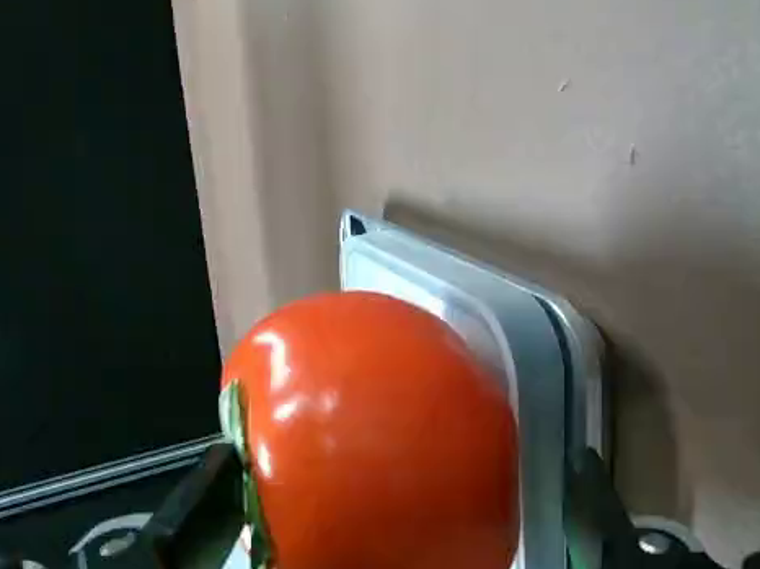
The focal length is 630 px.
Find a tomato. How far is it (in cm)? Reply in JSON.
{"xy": [377, 437], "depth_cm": 12.3}
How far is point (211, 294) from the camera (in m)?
1.26
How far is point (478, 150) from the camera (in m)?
0.23
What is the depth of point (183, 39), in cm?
110.5
